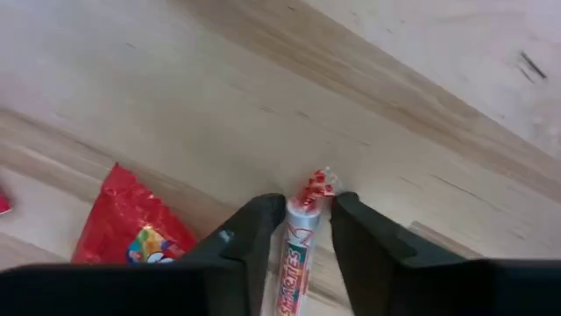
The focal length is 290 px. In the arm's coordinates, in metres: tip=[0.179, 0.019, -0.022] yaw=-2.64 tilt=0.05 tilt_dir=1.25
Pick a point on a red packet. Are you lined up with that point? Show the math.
Red packet: at (133, 233)
Going straight down, the gripper lands at: (306, 204)
Gap right in the image ≈ -0.060 m
Gap up in the image ≈ -0.003 m
Image right, in the arm's axes = (cos(yaw), sin(yaw)) = (cos(-2.64), sin(-2.64)) = (-0.877, -0.481)
Image up, in the arm's axes = (-sin(yaw), cos(yaw)) = (0.481, -0.877)
Move = gap right × image right + gap up × image up = -0.060 × (-0.877, -0.481) + (-0.003) × (0.481, -0.877) = (0.051, 0.031) m
New position = tip + move = (0.179, 0.019) + (0.051, 0.031) = (0.230, 0.050) m
Distance to move = √(0.051² + 0.031²) = 0.060 m
Lined up (within 0.02 m)? 0.060 ≥ 0.02, so no
